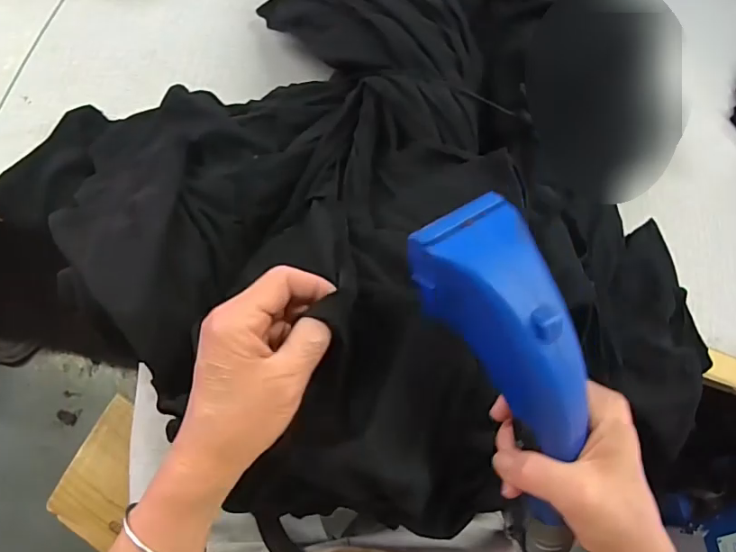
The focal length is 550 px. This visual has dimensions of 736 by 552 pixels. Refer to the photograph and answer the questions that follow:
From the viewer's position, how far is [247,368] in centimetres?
28.0

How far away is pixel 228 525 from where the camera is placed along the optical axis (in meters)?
0.466

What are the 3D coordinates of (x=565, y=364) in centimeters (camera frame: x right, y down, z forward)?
(9.4, 3.8, 24.6)

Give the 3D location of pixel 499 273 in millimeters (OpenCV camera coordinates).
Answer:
(61, -2, 251)

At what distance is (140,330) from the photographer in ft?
1.230

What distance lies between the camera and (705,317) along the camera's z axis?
0.602 m

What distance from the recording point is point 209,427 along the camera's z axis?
275 millimetres

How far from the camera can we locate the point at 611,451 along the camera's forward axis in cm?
26.2

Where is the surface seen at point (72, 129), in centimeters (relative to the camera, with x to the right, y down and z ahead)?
(-30.9, -17.2, 52.4)

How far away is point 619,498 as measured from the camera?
0.835ft

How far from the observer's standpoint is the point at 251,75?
61.1 cm

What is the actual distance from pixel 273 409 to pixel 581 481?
0.168 meters

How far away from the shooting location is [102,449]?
1.866 feet
